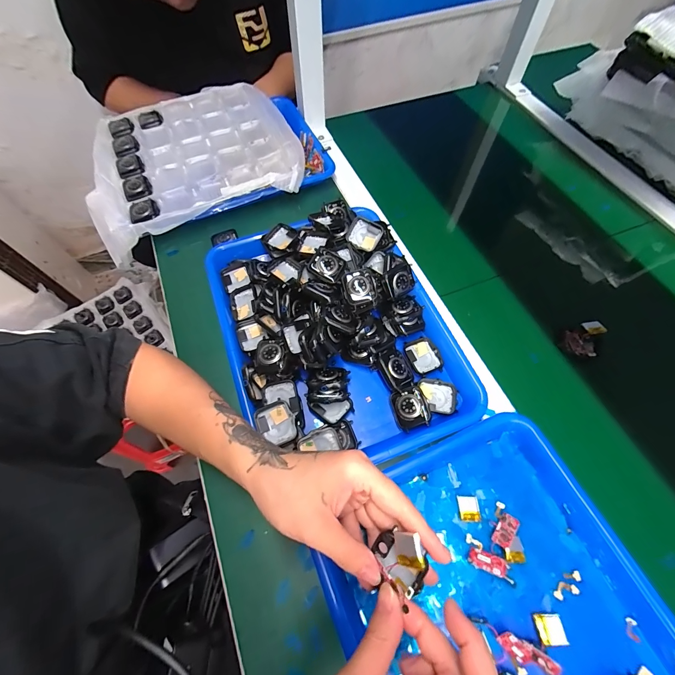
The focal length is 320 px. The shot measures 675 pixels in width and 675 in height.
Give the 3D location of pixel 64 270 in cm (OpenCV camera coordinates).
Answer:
(-95.8, -23.6, 111.9)

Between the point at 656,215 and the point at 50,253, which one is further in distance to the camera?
the point at 50,253

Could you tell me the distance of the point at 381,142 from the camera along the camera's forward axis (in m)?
0.704

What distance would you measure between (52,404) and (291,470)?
204 millimetres

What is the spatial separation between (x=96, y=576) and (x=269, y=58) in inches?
38.98

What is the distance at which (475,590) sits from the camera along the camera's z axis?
0.283 meters

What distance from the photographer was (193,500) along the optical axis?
1.391 feet

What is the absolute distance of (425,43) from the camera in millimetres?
1075

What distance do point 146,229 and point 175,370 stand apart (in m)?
0.237

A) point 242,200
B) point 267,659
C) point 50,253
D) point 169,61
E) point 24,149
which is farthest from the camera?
point 50,253

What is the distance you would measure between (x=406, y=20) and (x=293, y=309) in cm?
113.6

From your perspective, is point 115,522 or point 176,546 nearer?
point 115,522

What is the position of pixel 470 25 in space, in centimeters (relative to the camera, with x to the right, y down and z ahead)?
(44.1, -103.4, 105.8)

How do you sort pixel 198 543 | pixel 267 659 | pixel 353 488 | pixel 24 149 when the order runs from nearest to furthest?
pixel 353 488, pixel 267 659, pixel 198 543, pixel 24 149

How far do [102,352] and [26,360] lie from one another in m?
0.058

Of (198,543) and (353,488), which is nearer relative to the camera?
(353,488)

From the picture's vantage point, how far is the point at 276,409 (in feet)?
1.095

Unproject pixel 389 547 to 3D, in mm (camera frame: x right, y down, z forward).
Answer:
(37, 150, 227)

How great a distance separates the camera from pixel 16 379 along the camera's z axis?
241mm

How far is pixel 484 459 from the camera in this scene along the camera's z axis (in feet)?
1.077

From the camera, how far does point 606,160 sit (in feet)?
1.837

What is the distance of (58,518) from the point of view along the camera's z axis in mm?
246

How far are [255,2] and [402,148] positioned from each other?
396 mm
